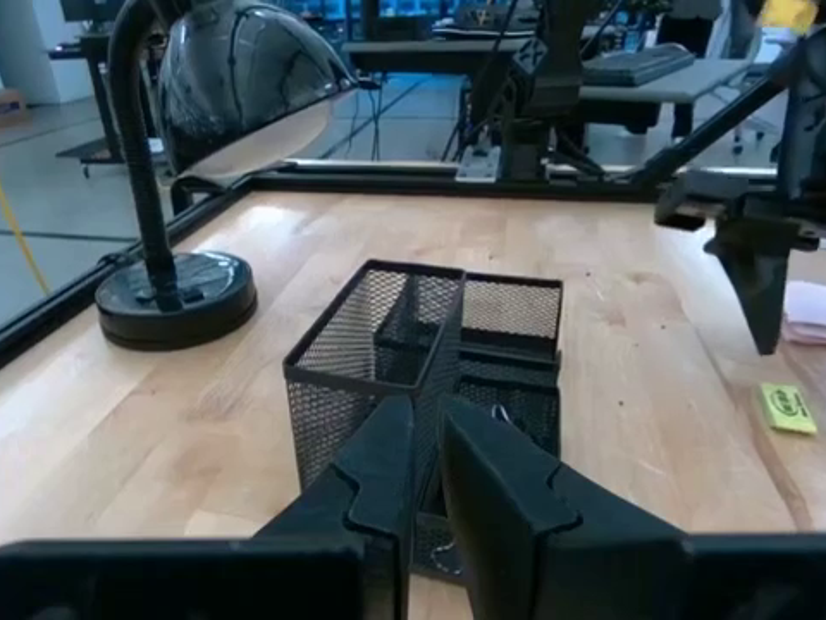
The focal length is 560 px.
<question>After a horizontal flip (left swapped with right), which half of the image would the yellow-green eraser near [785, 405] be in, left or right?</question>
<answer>left</answer>
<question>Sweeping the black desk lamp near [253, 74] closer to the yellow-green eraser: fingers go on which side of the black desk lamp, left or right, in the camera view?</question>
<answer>left</answer>
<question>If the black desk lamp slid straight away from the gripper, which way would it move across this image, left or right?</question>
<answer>left</answer>
